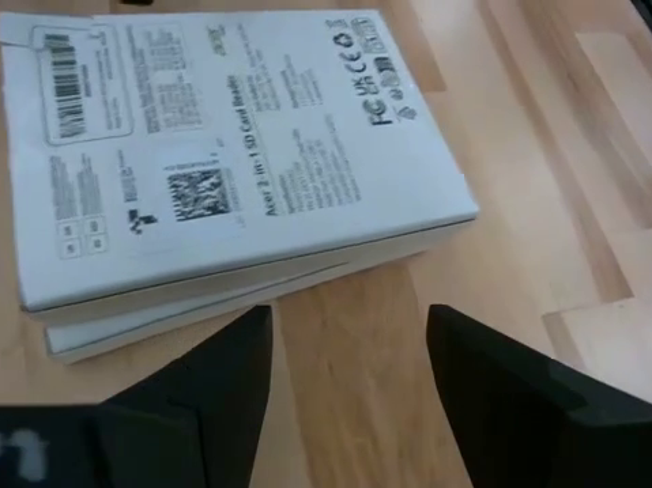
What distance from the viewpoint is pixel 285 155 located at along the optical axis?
0.388 feet

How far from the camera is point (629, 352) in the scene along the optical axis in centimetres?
15.7

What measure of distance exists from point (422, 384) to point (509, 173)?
0.096 m

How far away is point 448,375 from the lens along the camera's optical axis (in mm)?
94

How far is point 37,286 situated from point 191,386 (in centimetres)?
5.0

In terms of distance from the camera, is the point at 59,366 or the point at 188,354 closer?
the point at 188,354

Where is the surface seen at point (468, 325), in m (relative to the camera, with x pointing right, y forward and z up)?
(0.030, 0.093, -0.017)

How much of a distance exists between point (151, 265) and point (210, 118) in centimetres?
4.4

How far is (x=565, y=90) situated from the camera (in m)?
0.212

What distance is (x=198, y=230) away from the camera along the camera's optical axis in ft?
0.340

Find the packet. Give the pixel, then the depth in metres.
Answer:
(229, 162), 0.113 metres

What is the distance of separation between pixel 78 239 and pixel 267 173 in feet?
0.155

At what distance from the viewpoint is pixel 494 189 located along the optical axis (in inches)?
6.92

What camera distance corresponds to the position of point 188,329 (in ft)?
0.416

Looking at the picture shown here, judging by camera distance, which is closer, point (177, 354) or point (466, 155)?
point (177, 354)

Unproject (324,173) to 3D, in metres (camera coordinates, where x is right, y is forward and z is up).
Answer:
(0.000, 0.119, 0.019)

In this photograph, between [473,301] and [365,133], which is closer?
[365,133]

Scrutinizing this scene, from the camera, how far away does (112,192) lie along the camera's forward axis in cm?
10.3
